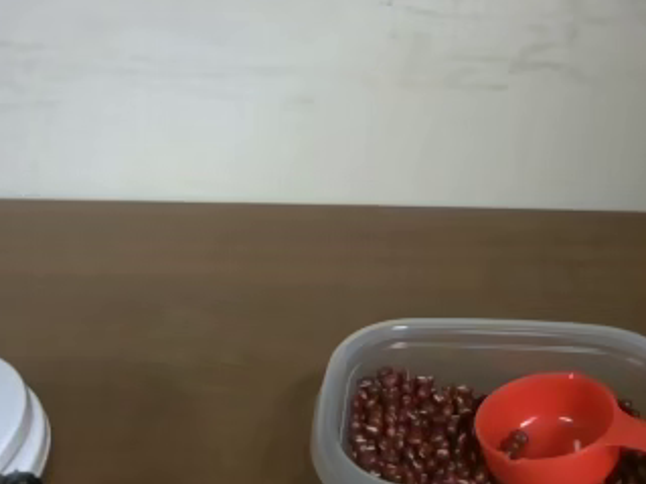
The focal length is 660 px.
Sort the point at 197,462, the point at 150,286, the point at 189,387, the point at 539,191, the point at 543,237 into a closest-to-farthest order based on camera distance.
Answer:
the point at 197,462 → the point at 189,387 → the point at 150,286 → the point at 543,237 → the point at 539,191

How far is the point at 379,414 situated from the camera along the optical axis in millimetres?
286

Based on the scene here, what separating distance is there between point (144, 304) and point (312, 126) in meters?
0.228

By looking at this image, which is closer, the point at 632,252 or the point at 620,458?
the point at 620,458

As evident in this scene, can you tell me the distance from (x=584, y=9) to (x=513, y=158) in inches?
5.43

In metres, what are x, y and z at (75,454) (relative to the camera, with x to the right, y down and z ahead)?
(-0.129, 0.112, 0.349)

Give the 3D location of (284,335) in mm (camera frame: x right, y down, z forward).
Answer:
(-25, 63, 441)

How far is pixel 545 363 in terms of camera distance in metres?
0.305

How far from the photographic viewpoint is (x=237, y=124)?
2.017 ft

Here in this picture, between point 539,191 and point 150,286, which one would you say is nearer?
point 150,286

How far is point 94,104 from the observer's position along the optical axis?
2.046ft

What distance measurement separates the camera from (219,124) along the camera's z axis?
617 mm

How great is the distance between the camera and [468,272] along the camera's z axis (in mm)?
510

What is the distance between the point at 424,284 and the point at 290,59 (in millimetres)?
235

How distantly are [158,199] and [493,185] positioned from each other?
32.3cm

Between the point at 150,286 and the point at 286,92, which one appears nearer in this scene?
the point at 150,286

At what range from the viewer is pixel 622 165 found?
58.5 cm

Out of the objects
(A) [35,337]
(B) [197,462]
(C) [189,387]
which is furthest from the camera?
(A) [35,337]

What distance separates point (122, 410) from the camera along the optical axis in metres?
0.380

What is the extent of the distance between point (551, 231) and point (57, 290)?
0.408 metres

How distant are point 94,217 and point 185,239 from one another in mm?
106

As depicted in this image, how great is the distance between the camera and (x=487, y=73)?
56.7 cm

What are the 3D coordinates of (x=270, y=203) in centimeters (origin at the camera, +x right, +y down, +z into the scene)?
(-4.9, -3.7, 64.5)
